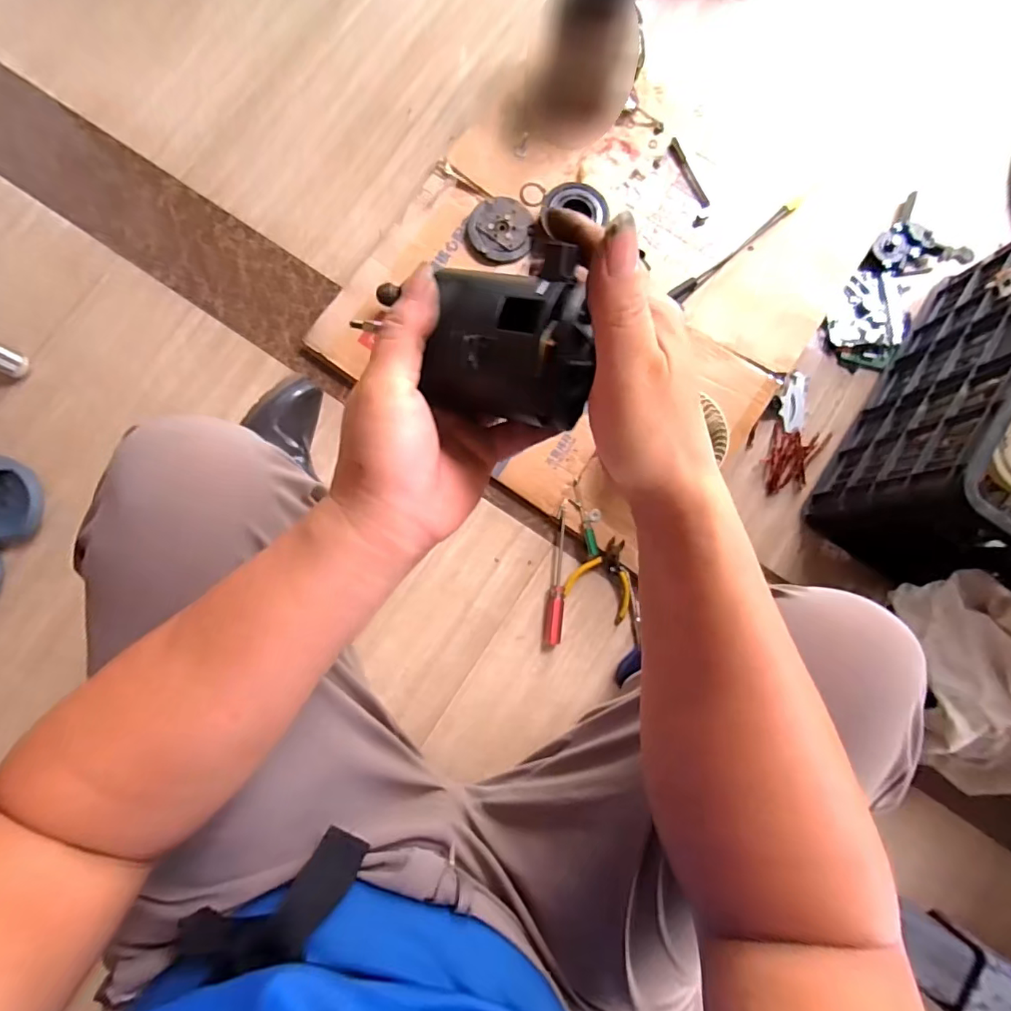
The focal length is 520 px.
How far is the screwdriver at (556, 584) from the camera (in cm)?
75.5
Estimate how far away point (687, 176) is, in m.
0.830
